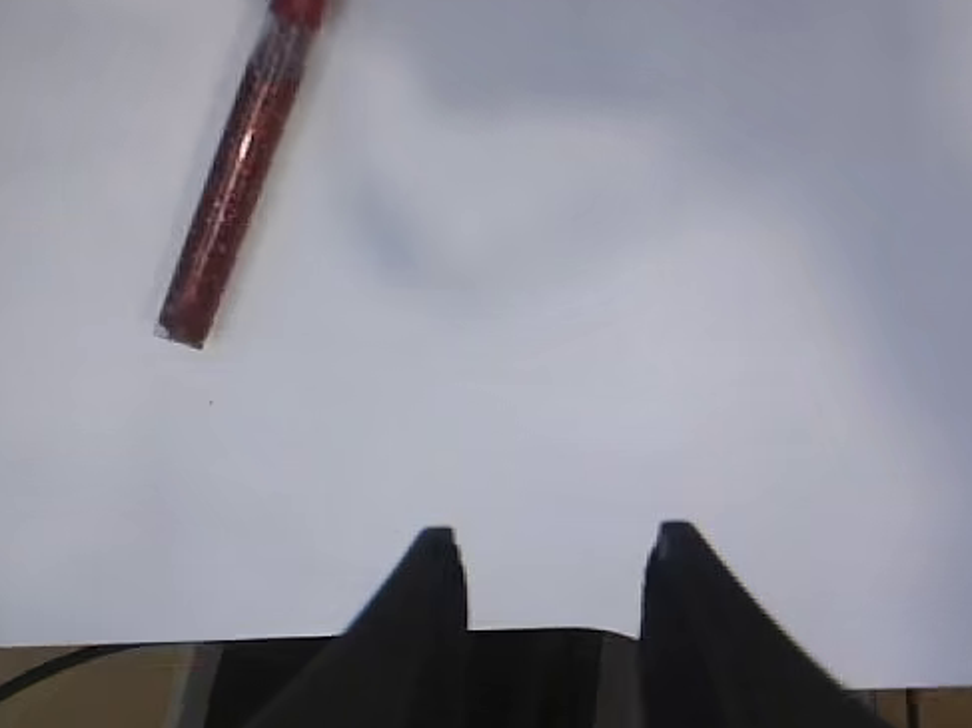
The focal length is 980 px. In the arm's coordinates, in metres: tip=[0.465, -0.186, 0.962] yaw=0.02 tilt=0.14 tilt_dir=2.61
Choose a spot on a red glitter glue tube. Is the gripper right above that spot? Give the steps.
Red glitter glue tube: at (272, 74)
Where the gripper would land: (606, 236)
Gap right in the picture ≈ -0.089 m
Gap up in the picture ≈ 0.043 m
Picture right, in the arm's axes = (cos(yaw), sin(yaw)) = (cos(0.02), sin(0.02)) = (1.000, 0.020)
Picture up, in the arm's axes = (-sin(yaw), cos(yaw)) = (-0.020, 1.000)
Move = gap right * picture right + gap up * picture up = -0.089 * (1.000, 0.020) + 0.043 * (-0.020, 1.000) = (-0.090, 0.041) m
Target = tip + move = (0.465, -0.186) + (-0.090, 0.041) = (0.375, -0.145) m
Length of the move = sqrt((-0.090)^2 + 0.041^2) = 0.099 m
Lined up (within 0.02 m)? 0.099 >= 0.02, so no
